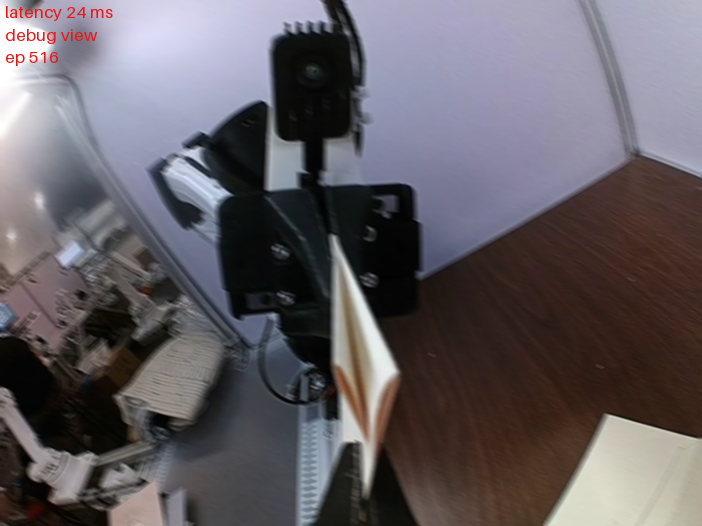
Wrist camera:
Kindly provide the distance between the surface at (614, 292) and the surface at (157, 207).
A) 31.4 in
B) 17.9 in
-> A
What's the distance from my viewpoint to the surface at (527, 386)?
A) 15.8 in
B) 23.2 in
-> A
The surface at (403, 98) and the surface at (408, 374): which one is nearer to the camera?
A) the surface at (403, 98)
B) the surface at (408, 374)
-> B
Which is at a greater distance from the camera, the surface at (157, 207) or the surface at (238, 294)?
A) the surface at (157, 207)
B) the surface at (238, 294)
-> A
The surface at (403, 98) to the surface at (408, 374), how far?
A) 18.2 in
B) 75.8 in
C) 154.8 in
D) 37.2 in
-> A
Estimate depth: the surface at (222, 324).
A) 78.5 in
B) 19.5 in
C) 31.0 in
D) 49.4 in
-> C
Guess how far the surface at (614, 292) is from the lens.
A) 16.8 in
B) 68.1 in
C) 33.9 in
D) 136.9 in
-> A
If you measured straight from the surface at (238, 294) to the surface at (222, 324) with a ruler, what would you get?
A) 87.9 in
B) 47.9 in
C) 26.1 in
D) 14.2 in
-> C
